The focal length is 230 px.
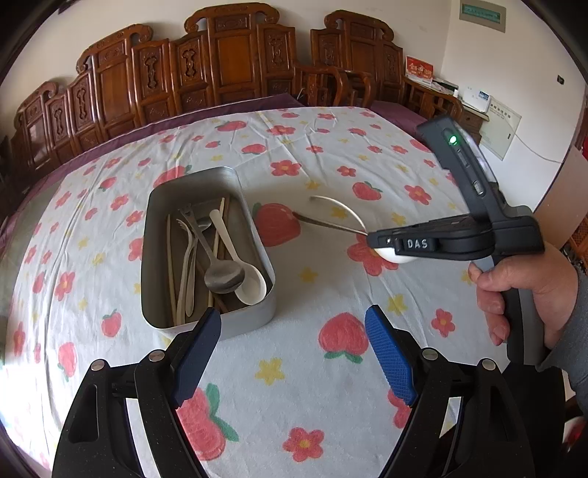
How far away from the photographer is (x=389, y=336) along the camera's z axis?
87 mm

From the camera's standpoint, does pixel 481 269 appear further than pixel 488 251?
Yes

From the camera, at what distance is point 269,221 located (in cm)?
29.6

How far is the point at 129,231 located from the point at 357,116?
682 millimetres

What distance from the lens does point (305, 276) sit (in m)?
0.247

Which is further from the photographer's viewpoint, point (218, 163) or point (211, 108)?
point (211, 108)

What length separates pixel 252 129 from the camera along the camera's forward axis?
0.493m

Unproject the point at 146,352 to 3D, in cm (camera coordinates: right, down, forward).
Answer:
(-15.2, 10.6, 18.0)

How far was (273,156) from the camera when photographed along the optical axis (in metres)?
0.404

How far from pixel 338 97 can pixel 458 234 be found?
813 mm

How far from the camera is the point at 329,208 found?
318 millimetres

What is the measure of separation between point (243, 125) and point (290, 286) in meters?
0.471

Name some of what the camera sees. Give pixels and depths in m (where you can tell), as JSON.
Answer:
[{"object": "white spoon", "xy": [250, 287], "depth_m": 0.216}, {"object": "cream spoon", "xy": [393, 256]}, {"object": "metal spoon", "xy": [331, 225], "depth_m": 0.295}, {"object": "tabletop", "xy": [331, 386], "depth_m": 0.175}, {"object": "metal tray", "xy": [257, 316], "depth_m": 0.185}, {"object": "steel spoon", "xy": [224, 276], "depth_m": 0.214}]

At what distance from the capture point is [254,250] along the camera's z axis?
26.5 centimetres

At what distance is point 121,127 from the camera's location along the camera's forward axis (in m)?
0.854

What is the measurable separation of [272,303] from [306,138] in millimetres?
402

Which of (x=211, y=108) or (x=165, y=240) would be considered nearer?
(x=165, y=240)

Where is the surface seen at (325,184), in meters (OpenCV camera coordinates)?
(0.051, -0.106, 0.353)
